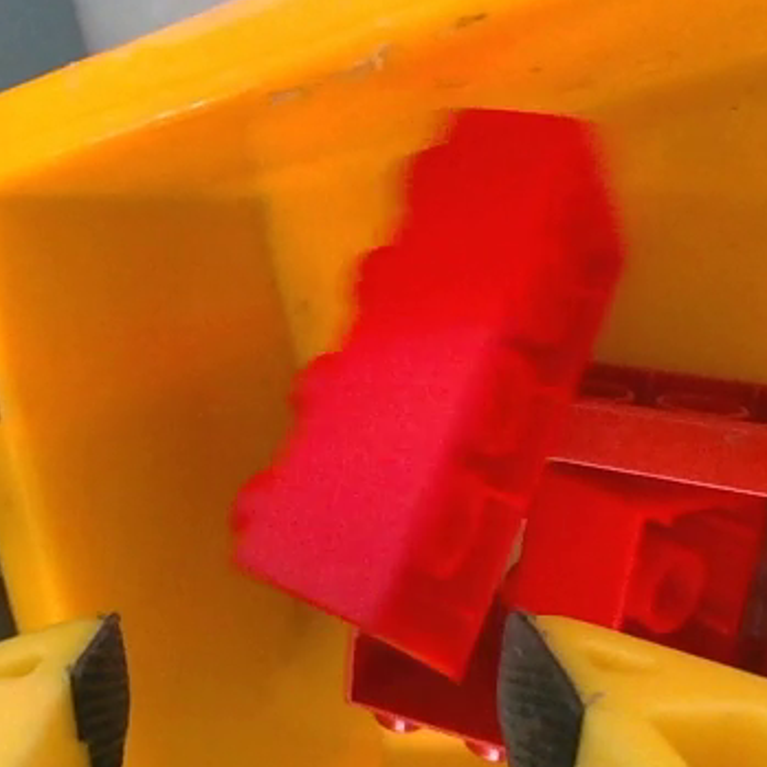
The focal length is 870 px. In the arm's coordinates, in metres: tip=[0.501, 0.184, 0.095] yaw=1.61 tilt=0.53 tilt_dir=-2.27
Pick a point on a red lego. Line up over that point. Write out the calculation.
Red lego: at (451, 390)
Spot straight below the gripper: (351, 617)
Error right in the picture: about 0.010 m
Error up in the picture: about 0.028 m
Picture right, in the arm's axes = (cos(yaw), sin(yaw)) = (cos(1.61), sin(1.61)) = (-0.039, 0.999)
Picture up, in the arm's axes = (-sin(yaw), cos(yaw)) = (-0.999, -0.039)
Move = error right * picture right + error up * picture up = 0.010 * (-0.039, 0.999) + 0.028 * (-0.999, -0.039) = (-0.028, 0.009) m
Goal = tip + move = (0.501, 0.184) + (-0.028, 0.009) = (0.473, 0.193) m
Distance to move = sqrt((-0.028)^2 + 0.009^2) = 0.029 m
Lined up already (within 0.02 m)? 0.029 >= 0.02, so no
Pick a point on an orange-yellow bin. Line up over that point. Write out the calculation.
Orange-yellow bin: at (154, 354)
Spot straight below the gripper: (351, 617)
Error right in the picture: about -0.037 m
Error up in the picture: about 0.028 m
Picture right, in the arm's axes = (cos(yaw), sin(yaw)) = (cos(1.61), sin(1.61)) = (-0.039, 0.999)
Picture up, in the arm's axes = (-sin(yaw), cos(yaw)) = (-0.999, -0.039)
Move = error right * picture right + error up * picture up = -0.037 * (-0.039, 0.999) + 0.028 * (-0.999, -0.039) = (-0.027, -0.038) m
Goal = tip + move = (0.501, 0.184) + (-0.027, -0.038) = (0.474, 0.146) m
Distance to move = sqrt((-0.027)^2 + (-0.038)^2) = 0.047 m
Lined up already (within 0.02 m)? 0.047 >= 0.02, so no
